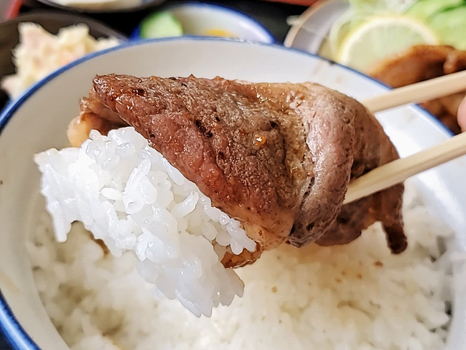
* **the steamed rice in bowl near <270, 297> depth from viewpoint:** 204mm
* **true distance the meat held by chopsticks near <262, 153> to the mound of white rice near <145, 215>:** 30mm
* **the mound of white rice near <145, 215> distance to camera:** 160mm
